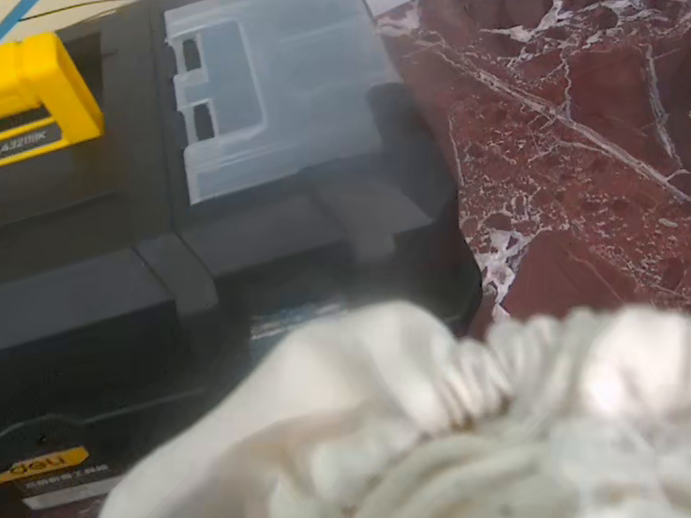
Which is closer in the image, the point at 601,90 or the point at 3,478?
the point at 3,478

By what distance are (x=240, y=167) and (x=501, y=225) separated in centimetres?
24.7

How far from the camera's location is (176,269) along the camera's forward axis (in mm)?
238

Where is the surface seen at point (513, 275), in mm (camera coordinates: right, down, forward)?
(103, 8, 431)

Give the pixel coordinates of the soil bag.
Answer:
(469, 403)

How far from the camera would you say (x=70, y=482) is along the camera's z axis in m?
0.331

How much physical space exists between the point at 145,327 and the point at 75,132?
9.1 cm

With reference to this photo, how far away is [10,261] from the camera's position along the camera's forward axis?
0.240m

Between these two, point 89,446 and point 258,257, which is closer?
point 258,257

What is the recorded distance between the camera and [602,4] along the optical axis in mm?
566

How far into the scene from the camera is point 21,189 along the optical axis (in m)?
0.259

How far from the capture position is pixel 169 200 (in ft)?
0.811

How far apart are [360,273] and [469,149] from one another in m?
0.271

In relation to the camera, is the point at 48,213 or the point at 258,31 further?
the point at 258,31

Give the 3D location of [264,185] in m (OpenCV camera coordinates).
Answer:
(-0.033, -0.028, 0.247)

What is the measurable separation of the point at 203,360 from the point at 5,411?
9.1 cm

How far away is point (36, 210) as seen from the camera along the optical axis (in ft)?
0.826

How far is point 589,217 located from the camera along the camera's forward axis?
0.450 meters
